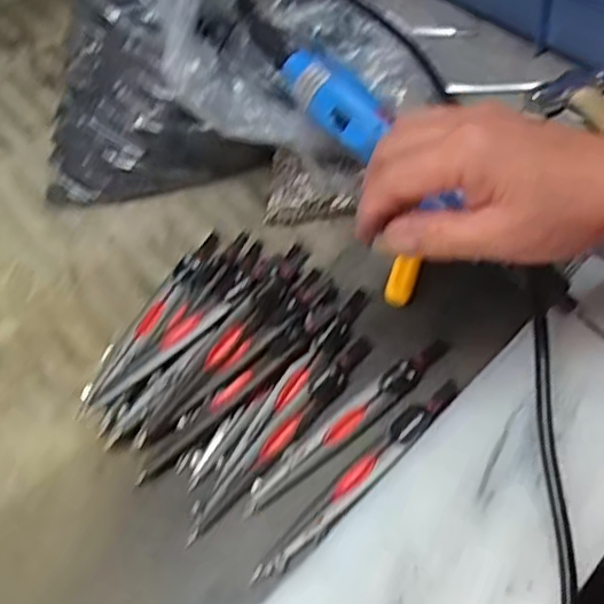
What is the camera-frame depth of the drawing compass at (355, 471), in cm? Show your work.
Opposite edges: (453, 381), (261, 579)
Real size across the line of sight: about 13.2 cm
Size in pixels = sqrt((453 - 261)^2 + (579 - 381)^2) = 276 px
Focal length: about 720 px
Distance from the camera = focal length * real size / size in pixels = 720 * 13.2 / 276 = 34.4 cm
